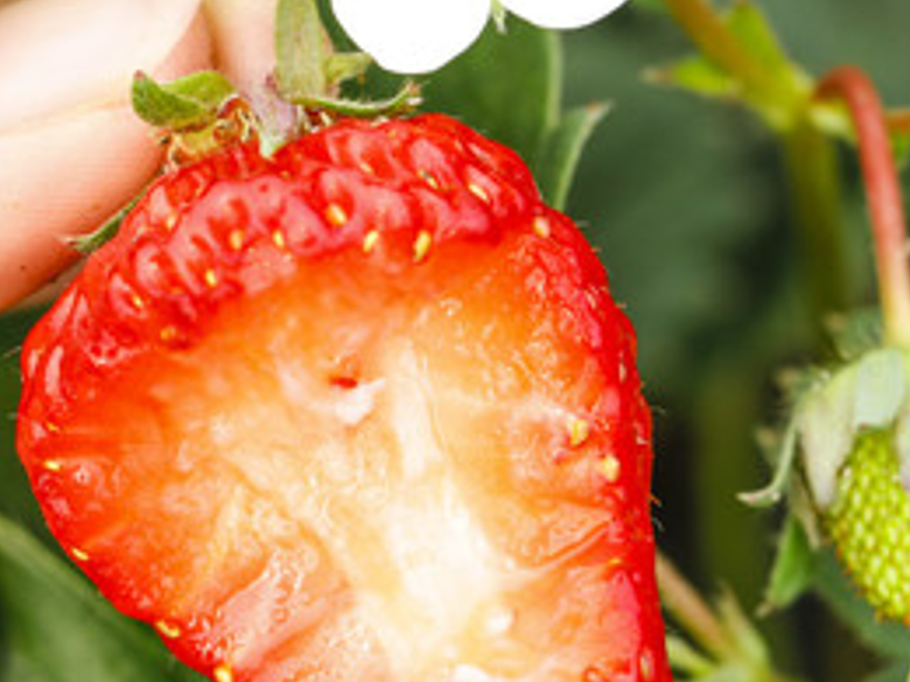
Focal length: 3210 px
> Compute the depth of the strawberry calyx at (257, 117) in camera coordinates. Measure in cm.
about 17.3 cm
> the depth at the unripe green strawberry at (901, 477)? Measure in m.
about 0.178 m
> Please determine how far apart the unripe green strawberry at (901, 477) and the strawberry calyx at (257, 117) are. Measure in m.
about 0.040 m
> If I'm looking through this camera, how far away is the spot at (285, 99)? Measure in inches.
about 6.8 in
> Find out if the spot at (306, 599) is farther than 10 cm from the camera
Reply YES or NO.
YES
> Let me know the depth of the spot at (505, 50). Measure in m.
about 0.199 m
